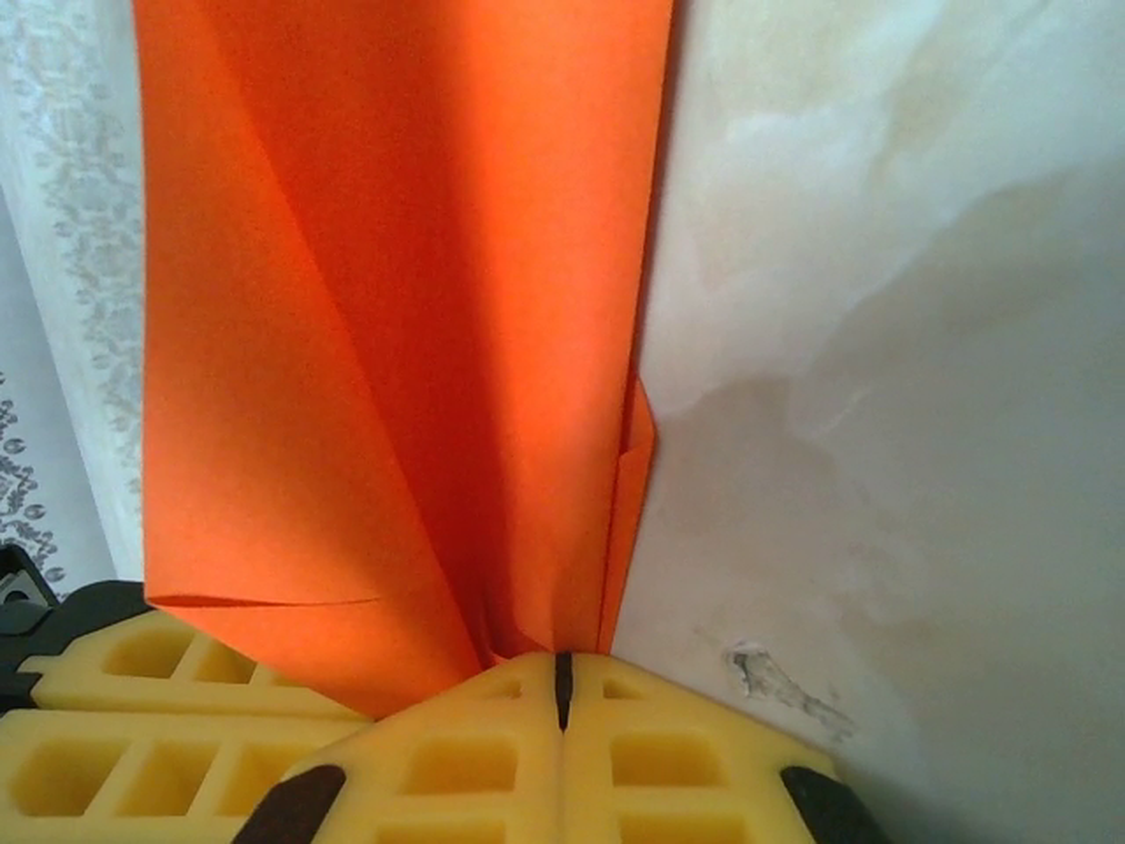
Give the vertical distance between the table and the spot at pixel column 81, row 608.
Measured up from the table, the spot at pixel column 81, row 608 is at 4.9 cm.
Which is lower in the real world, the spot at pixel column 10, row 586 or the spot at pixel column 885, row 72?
The one that's lower is the spot at pixel column 885, row 72.
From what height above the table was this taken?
The camera is 5.3 cm above the table.
